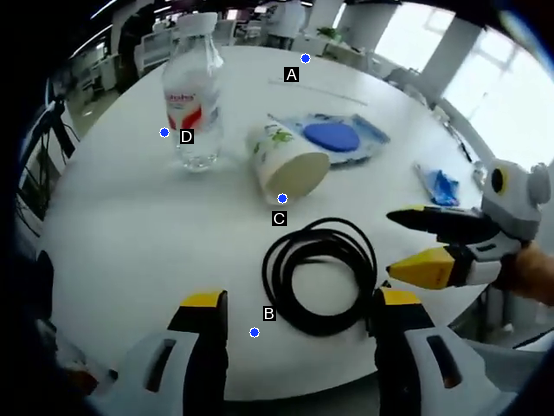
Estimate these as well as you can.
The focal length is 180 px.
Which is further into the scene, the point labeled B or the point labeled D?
The point labeled D
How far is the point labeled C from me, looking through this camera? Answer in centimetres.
19 centimetres
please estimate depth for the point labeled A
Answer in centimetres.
63 centimetres
